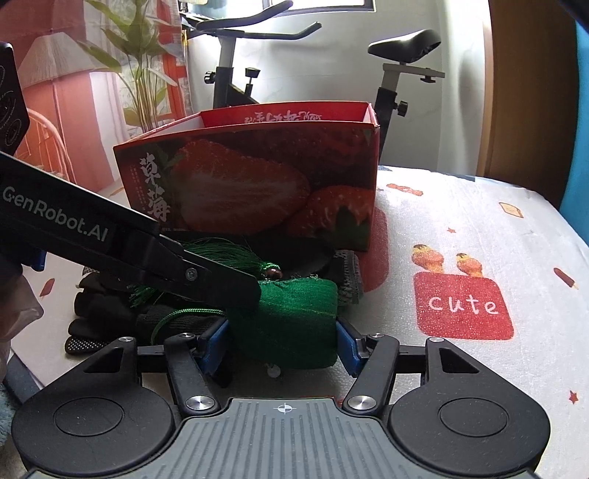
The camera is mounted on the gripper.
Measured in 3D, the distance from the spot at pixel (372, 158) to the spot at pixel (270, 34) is 105.7 centimeters.
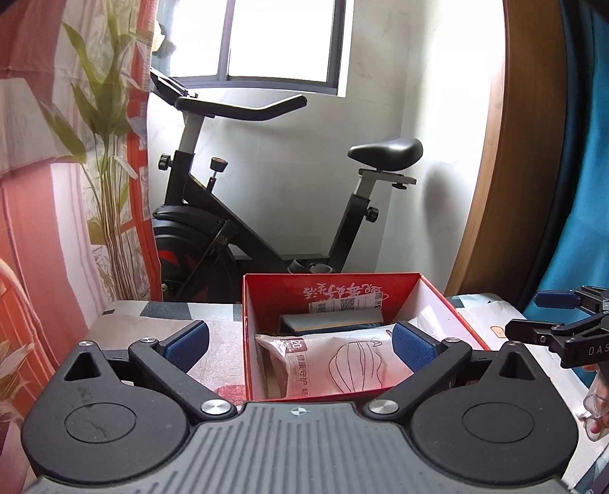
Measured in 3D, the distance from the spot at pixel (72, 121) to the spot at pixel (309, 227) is 100.8 centimeters.
